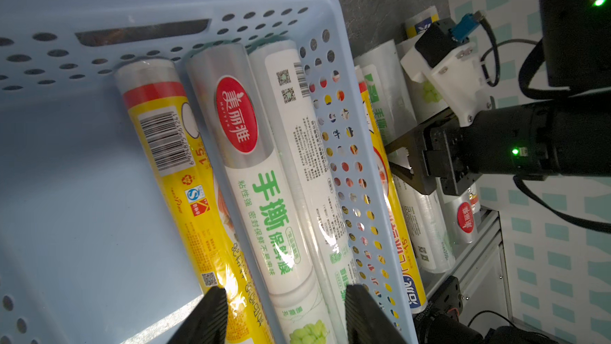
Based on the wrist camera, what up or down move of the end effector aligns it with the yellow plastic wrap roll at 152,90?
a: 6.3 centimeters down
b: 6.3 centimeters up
b: 6.3 centimeters up
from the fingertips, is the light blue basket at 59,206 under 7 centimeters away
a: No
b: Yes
a: No
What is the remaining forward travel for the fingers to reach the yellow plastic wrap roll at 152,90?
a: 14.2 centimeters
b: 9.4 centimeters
b: 9.4 centimeters
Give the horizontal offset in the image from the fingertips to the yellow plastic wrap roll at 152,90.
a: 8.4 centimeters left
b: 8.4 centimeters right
a: 8.4 centimeters left
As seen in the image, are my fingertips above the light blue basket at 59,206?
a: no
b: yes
a: no
